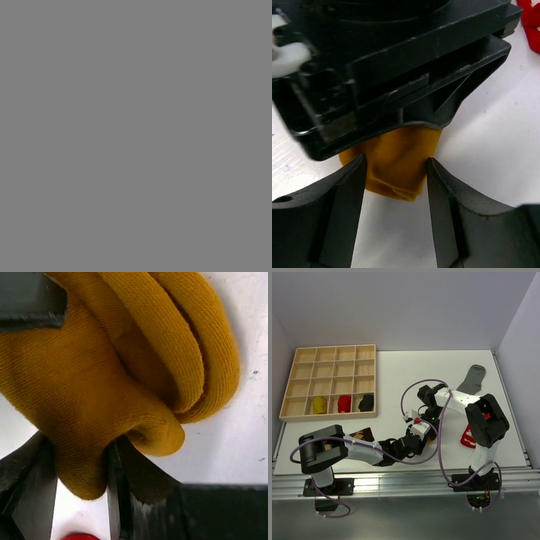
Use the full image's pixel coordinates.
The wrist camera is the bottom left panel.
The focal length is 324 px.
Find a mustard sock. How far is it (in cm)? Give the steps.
Pixel: (103, 380)
Edges: (19, 412), (206, 281)
Span in the image = sqrt((206 - 19)**2 + (412 - 281)**2) = 228 px
Actual span ~ 7.6 cm
Depth = focal length * actual span / span in the image = 324 * 7.6 / 228 = 10.8 cm
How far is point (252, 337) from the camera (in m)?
0.12
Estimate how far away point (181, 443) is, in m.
0.14
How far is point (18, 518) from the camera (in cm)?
7.0
